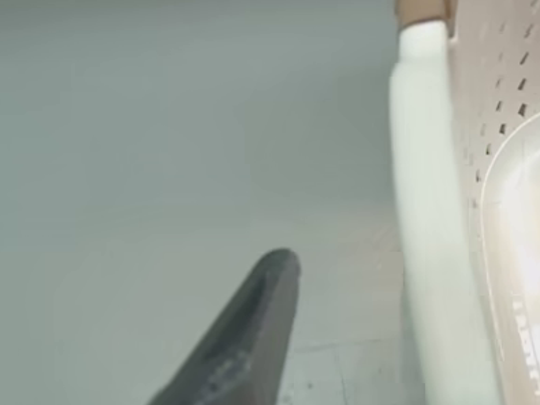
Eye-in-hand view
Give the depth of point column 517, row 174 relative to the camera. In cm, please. It's 23.3 centimeters away.
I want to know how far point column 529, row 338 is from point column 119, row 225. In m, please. Estimated: 0.160 meters.
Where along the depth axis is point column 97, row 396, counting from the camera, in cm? It's 26.3 centimeters away.
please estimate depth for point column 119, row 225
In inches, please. Somewhere near 10.9 inches.
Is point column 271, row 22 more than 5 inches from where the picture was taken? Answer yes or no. yes
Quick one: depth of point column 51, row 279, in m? 0.275 meters or so.
